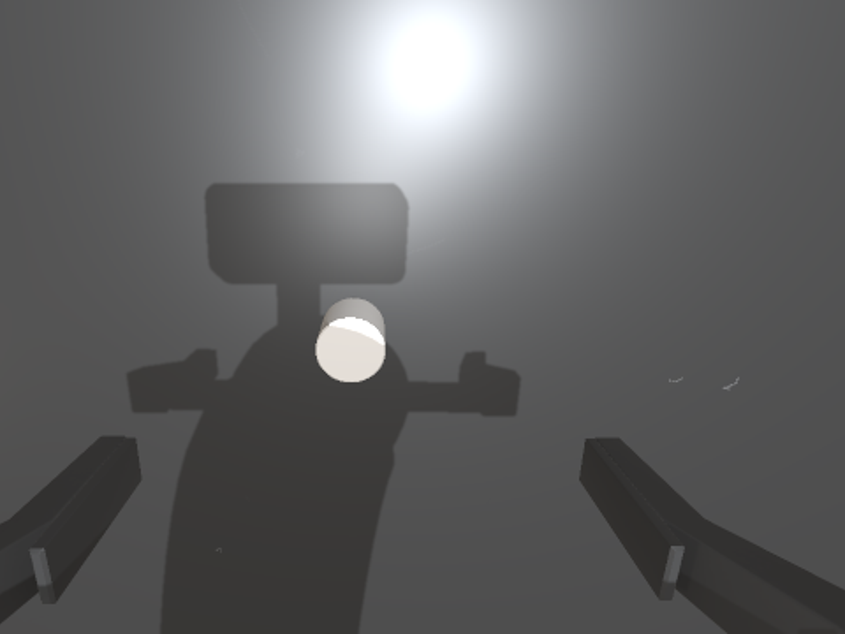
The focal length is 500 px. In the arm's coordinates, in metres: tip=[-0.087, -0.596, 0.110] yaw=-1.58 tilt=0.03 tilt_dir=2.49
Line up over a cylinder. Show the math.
Cylinder: at (351, 340)
Going straight down, the gripper lands at: (368, 336)
Offset right in the image ~ -0.006 m
Offset up in the image ~ -0.001 m
Image right, in the arm's axes = (cos(yaw), sin(yaw)) = (cos(-1.58), sin(-1.58)) = (-0.009, -1.000)
Image up, in the arm's axes = (-sin(yaw), cos(yaw)) = (1.000, -0.009)
Move = offset right * image right + offset up * image up = -0.006 * (-0.009, -1.000) + (-0.001) * (1.000, -0.009) = (-0.001, 0.006) m
New position = tip + move = (-0.087, -0.596) + (-0.001, 0.006) = (-0.088, -0.590) m
Length of the move = sqrt((-0.001)**2 + 0.006**2) = 0.006 m
Lined up before moving (within 0.02 m)? 0.006 < 0.02, so yes
